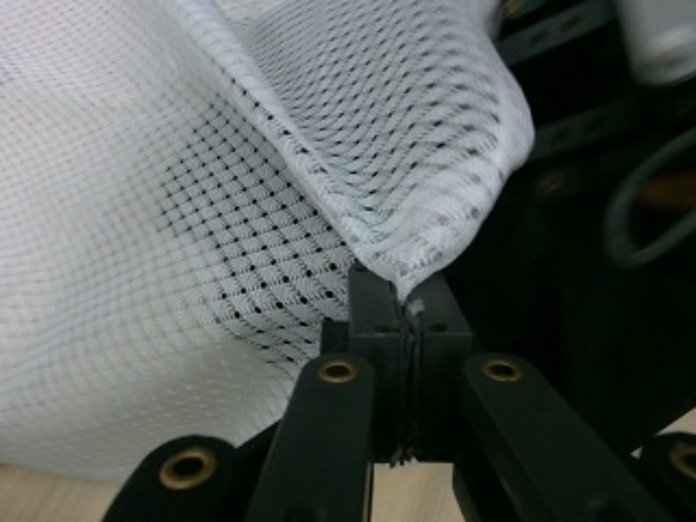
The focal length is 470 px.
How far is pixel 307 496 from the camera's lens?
0.170 ft

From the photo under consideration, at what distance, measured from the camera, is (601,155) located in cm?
15.2

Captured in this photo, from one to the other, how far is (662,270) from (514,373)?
248 mm

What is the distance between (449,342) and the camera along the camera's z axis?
0.263 ft

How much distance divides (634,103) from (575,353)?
0.489 feet

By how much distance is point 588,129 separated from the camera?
151 millimetres

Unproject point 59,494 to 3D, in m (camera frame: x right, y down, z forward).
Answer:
(-0.131, 0.106, 0.214)

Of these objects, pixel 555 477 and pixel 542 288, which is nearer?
pixel 555 477

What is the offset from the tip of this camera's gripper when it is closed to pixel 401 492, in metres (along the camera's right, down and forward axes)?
(0.015, 0.102, 0.109)

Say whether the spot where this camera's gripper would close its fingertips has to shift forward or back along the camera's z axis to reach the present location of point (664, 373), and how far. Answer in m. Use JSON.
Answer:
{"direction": "forward", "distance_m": 0.136}

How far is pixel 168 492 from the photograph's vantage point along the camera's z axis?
0.055 metres

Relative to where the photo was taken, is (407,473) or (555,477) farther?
(407,473)

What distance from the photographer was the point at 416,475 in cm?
22.6

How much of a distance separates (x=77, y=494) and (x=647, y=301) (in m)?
0.307

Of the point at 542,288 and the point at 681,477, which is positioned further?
the point at 542,288

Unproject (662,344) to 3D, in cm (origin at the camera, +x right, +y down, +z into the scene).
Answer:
(17.2, 4.6, 25.4)

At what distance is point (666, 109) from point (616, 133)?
1.4 cm

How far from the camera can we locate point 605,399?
24.4cm

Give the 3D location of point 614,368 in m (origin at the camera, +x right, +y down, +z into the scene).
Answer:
(0.142, 0.057, 0.248)

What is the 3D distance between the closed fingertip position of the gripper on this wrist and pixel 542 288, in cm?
17.5

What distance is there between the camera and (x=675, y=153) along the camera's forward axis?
13.9 centimetres

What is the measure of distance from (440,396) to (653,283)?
0.242 meters

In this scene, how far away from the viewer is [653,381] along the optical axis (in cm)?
24.7

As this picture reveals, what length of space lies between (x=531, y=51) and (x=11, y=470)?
0.912ft
